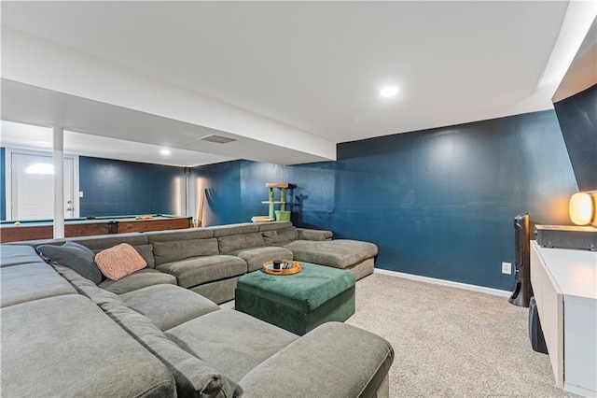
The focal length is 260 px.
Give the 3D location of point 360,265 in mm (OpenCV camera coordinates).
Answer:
(917, 986, 3793)

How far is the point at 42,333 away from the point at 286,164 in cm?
483

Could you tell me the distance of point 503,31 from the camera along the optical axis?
166 cm

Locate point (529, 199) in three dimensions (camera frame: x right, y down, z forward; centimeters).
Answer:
(273, 1, 304)

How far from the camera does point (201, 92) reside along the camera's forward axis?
2.60 m

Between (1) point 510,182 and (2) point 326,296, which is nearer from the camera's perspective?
(2) point 326,296

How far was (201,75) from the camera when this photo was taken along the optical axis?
2.25 m

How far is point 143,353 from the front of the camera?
662 millimetres

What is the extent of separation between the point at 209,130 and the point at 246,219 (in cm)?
374

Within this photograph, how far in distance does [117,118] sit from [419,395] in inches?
128

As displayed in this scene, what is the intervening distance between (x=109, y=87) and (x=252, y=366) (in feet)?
7.58

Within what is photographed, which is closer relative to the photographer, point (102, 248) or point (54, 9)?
point (54, 9)

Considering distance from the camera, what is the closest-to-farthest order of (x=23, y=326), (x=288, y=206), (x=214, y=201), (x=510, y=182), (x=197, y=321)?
(x=23, y=326), (x=197, y=321), (x=510, y=182), (x=288, y=206), (x=214, y=201)

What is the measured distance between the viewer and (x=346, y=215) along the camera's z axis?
461cm

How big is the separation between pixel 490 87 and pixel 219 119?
8.98ft

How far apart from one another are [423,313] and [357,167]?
8.30ft

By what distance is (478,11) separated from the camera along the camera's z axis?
58.9 inches

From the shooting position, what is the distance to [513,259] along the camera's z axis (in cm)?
312

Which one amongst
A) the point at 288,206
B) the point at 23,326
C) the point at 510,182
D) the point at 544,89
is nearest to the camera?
the point at 23,326

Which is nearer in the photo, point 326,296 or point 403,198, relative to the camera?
point 326,296

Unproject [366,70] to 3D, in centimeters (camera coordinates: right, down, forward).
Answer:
(57, -107, 215)

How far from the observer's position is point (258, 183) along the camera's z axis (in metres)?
6.09

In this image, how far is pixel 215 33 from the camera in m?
1.69
